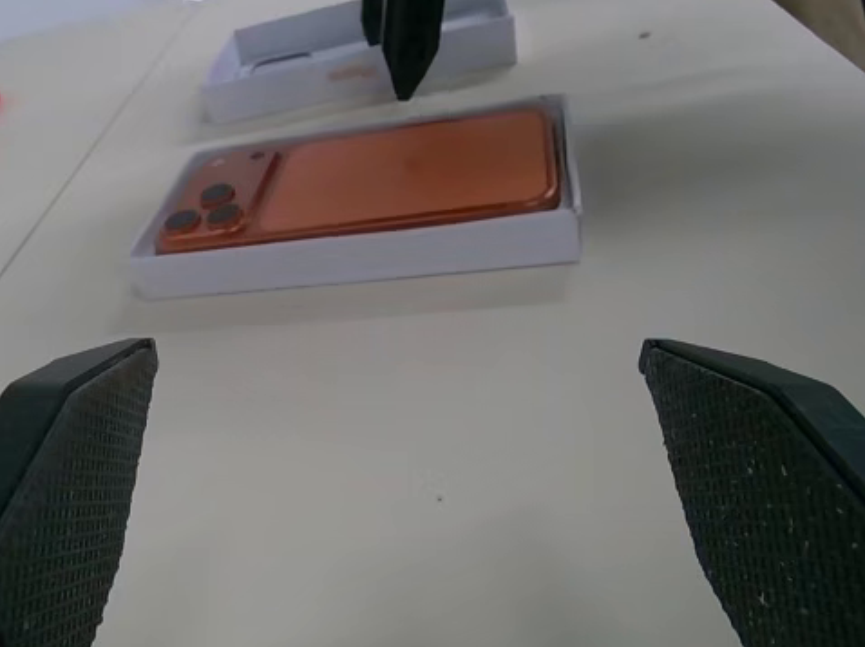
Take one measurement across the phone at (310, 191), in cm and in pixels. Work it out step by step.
Physical span ≈ 15.4 cm
Endpoints: (169, 213), (557, 155)
Apparent span = √((557 - 169)² + (213 - 155)²) = 392 px
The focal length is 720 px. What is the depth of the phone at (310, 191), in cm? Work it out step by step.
Distance = focal length · physical span / apparent span = 720 · 15.4 / 392 = 28.3 cm
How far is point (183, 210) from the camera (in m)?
0.294
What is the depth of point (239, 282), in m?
0.280
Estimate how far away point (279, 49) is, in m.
0.465
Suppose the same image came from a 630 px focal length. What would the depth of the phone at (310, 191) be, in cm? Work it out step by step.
Distance = focal length · physical span / apparent span = 630 · 15.4 / 392 = 24.8 cm
